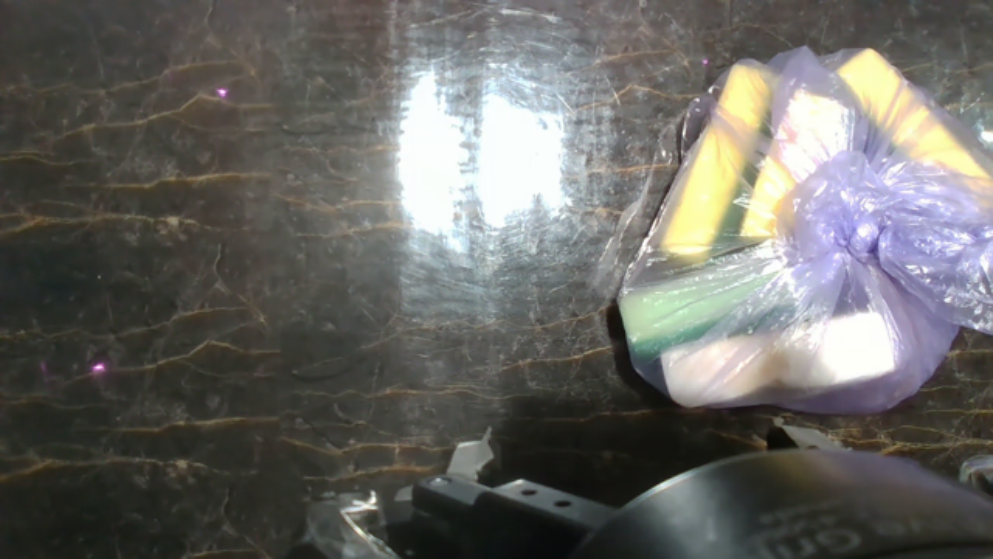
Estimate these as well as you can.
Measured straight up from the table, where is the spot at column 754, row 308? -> 105 millimetres
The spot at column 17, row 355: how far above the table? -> 0 millimetres
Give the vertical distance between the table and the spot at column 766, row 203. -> 102 millimetres
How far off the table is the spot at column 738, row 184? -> 91 millimetres
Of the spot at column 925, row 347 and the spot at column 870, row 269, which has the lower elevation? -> The spot at column 925, row 347
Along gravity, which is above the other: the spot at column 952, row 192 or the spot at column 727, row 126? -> The spot at column 952, row 192
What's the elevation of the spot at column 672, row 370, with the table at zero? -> 85 millimetres
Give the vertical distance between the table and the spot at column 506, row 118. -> 0 millimetres
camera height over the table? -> 427 millimetres
